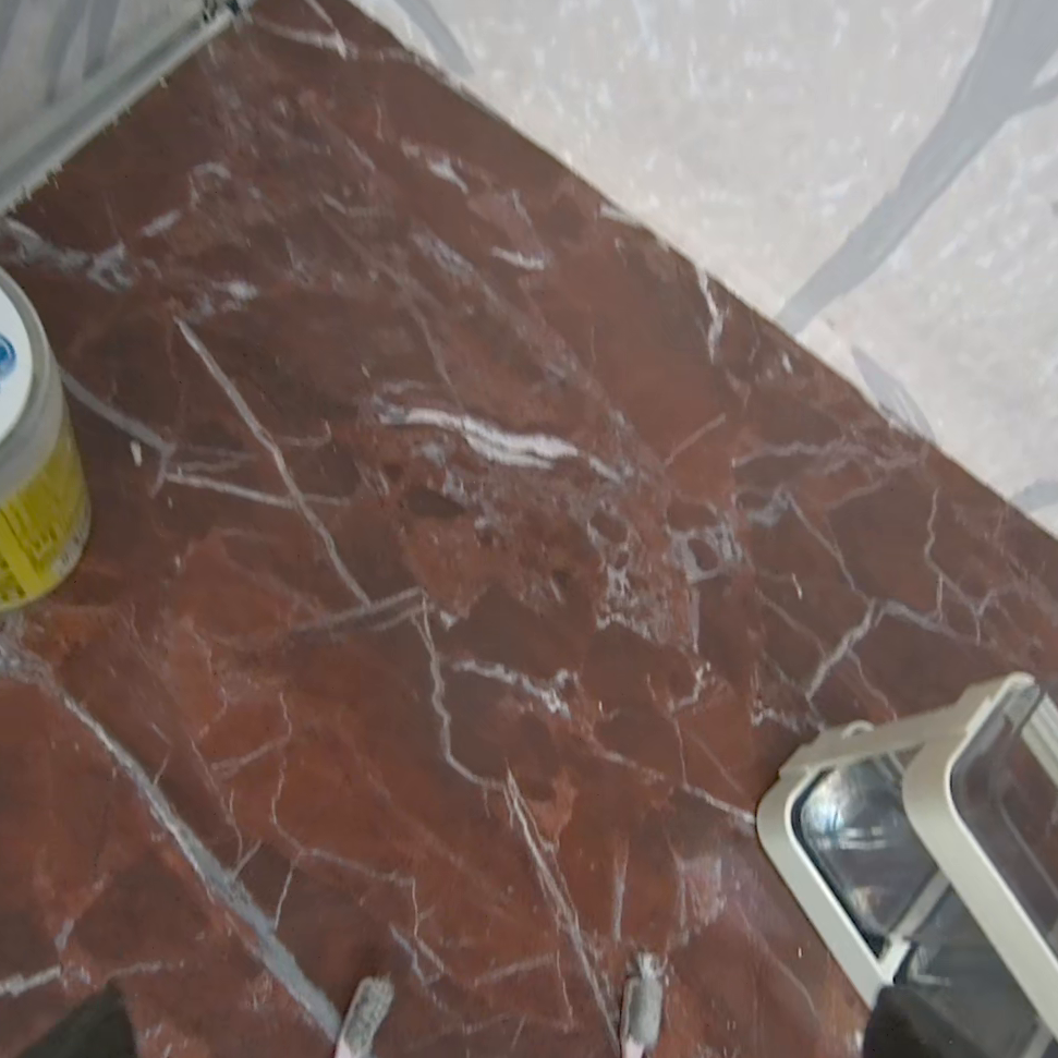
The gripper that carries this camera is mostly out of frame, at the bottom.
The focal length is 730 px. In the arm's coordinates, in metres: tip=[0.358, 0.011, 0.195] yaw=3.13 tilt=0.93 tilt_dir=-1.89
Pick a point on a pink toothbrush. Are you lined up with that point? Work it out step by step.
Pink toothbrush: at (373, 996)
Where the gripper would land if lowered straight down: (296, 978)
Gap right in the picture ≈ 0.025 m
Gap up in the picture ≈ -0.006 m
Picture right, in the arm's axes = (cos(yaw), sin(yaw)) = (cos(3.13), sin(3.13)) = (-1.000, 0.012)
Picture up, in the arm's axes = (-sin(yaw), cos(yaw)) = (-0.012, -1.000)
Move = gap right * picture right + gap up * picture up = 0.025 * (-1.000, 0.012) + (-0.006) * (-0.012, -1.000) = (-0.025, 0.006) m
New position = tip + move = (0.358, 0.011) + (-0.025, 0.006) = (0.333, 0.017) m
Length of the move = sqrt((-0.025)^2 + 0.006^2) = 0.026 m
Lined up (within 0.02 m)? 0.026 >= 0.02, so no
